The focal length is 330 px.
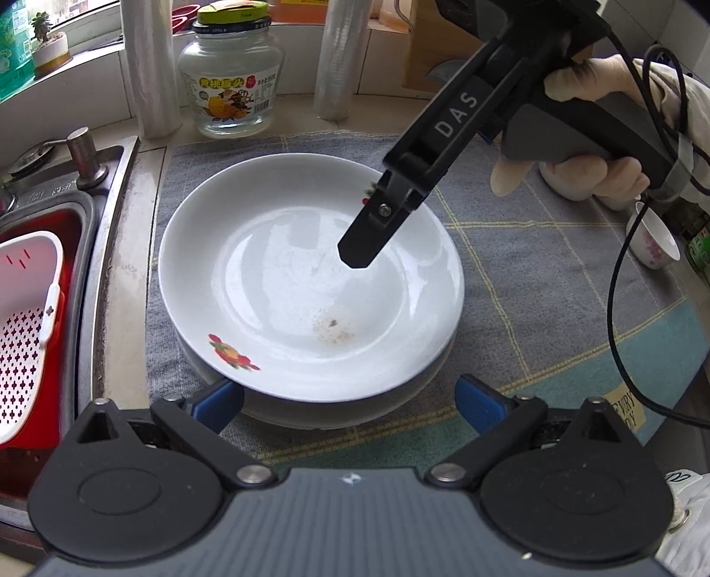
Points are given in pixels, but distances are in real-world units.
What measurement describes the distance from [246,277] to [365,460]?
13.0 cm

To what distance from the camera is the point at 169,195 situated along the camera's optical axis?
26.1 cm

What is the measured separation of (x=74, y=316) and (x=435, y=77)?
451 mm

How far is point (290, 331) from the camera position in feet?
0.58

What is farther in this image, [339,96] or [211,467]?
[339,96]

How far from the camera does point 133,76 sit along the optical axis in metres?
0.23

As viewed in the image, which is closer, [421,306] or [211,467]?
[211,467]

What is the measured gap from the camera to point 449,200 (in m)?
0.32

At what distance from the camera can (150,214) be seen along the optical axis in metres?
0.25

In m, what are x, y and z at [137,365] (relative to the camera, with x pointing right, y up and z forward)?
(-0.142, -0.044, 0.184)

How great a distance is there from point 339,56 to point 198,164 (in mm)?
194

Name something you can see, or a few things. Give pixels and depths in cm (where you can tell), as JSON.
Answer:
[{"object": "glass jar", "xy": [230, 80]}, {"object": "sink", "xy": [111, 186], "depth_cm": 24.9}, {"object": "white strainer basket", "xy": [26, 310]}, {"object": "small cup", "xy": [652, 239]}, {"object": "worktop", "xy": [390, 111], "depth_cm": 40.5}, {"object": "top plate", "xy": [310, 275], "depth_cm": 19.8}]

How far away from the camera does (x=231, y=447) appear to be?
69 mm

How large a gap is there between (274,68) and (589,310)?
0.41 m

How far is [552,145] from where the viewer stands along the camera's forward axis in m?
0.14

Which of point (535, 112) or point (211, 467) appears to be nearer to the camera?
point (211, 467)

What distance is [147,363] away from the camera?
0.18 metres

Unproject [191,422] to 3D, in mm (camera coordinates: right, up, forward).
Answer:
(-43, -33, 77)
